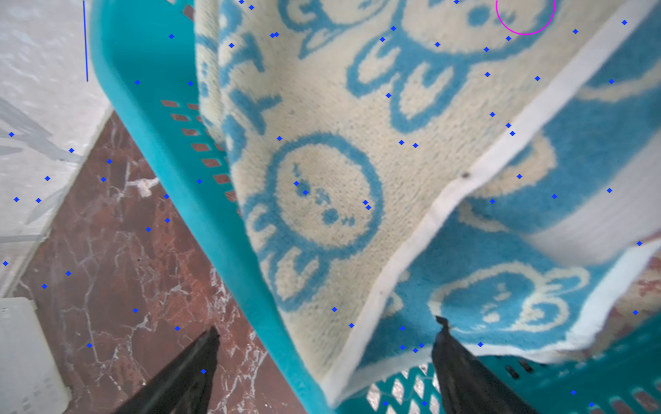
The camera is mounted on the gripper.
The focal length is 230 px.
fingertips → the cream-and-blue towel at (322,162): 7 cm
